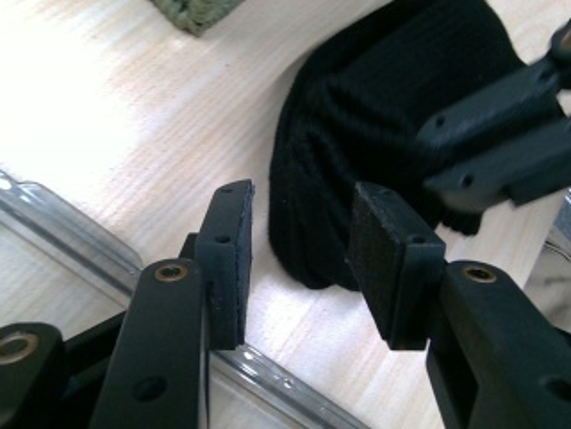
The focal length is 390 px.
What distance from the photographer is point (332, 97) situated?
10.7 centimetres

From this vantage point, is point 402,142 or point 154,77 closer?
point 402,142

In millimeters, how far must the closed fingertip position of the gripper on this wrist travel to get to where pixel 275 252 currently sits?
33

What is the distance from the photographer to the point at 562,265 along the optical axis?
9.76 inches

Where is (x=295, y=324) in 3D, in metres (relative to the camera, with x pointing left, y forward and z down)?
(-0.003, 0.139, 0.039)

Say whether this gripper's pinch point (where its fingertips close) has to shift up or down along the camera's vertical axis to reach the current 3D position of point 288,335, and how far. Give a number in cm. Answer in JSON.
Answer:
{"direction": "down", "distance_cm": 4.1}

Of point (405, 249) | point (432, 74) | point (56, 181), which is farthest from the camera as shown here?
point (432, 74)

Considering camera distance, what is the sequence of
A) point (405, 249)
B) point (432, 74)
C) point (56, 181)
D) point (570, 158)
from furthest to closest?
point (432, 74) → point (56, 181) → point (570, 158) → point (405, 249)

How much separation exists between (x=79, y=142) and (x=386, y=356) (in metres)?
0.134

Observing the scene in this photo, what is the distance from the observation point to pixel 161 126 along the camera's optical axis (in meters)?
0.136

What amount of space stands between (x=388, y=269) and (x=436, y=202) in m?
0.044

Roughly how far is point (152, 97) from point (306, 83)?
0.055 metres

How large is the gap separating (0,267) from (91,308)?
28 millimetres

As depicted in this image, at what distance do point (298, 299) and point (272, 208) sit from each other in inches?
1.36

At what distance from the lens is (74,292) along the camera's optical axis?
116mm

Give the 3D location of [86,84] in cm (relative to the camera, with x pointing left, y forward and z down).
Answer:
(6.8, 12.9, -4.4)

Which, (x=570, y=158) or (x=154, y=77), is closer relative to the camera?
(x=570, y=158)

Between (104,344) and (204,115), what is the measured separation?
0.096 m

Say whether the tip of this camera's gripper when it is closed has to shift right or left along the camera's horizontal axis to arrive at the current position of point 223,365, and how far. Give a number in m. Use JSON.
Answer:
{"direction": "left", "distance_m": 0.028}

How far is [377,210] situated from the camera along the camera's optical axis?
3.22 inches

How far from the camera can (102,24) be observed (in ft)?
0.444

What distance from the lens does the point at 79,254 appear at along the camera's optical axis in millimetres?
118

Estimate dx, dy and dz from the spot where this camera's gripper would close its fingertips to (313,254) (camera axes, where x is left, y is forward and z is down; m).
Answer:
(-0.002, 0.023, 0.012)

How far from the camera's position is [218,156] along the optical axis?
0.464 feet

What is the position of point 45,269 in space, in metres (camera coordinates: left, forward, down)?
(0.072, 0.114, 0.016)

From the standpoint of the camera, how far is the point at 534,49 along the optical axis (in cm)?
22.3

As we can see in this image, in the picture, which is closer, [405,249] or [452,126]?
[405,249]
